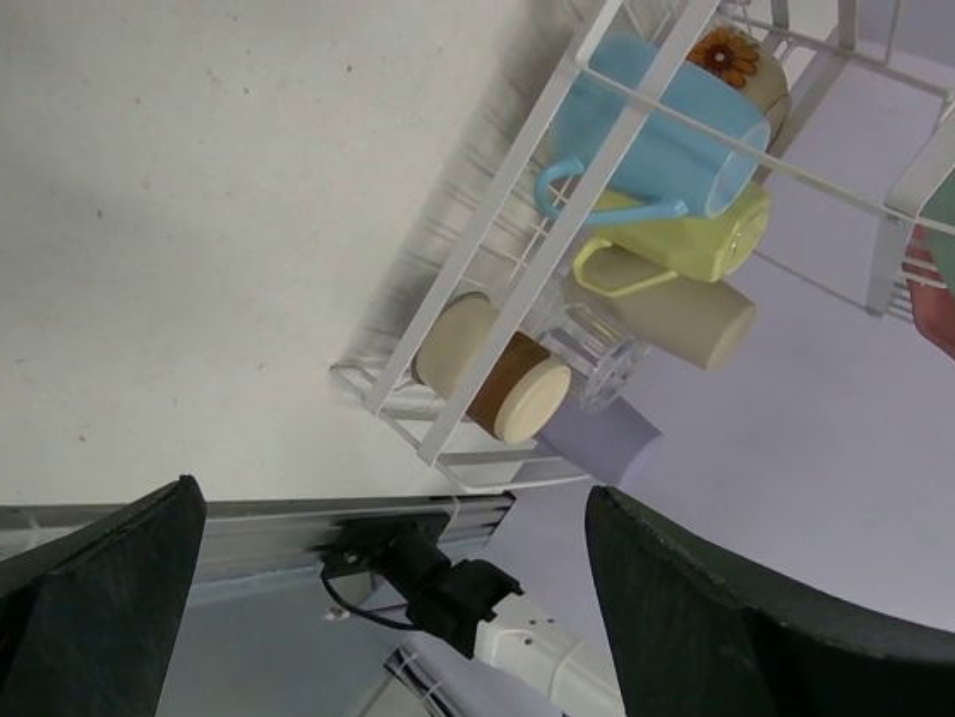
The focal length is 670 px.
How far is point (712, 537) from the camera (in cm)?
82.9
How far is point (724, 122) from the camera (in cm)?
35.5
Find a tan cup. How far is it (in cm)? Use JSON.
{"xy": [698, 321], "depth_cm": 49.4}
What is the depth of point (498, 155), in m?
0.464
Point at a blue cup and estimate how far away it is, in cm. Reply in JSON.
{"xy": [674, 170], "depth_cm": 36.9}
